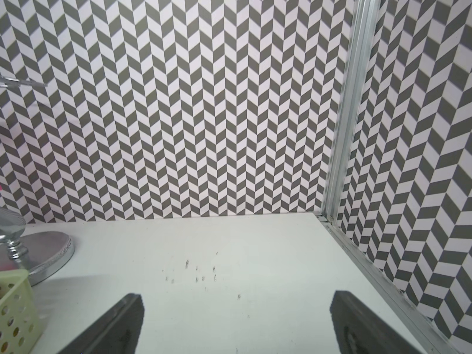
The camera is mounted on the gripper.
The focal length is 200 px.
(1) right shift needed to reach the basket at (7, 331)? True or false?
Solution: False
(2) Advance the TCP 1 inch along its approach direction: would it remain short of the basket? True or false?
Solution: True
(3) How much higher or lower than the tool line is the basket, as seen by the wrist camera? Roughly is fine. Use a full sentence.
Solution: The TCP, moving up or down in the tool frame to center on the basket, needs to go 5 inches down.
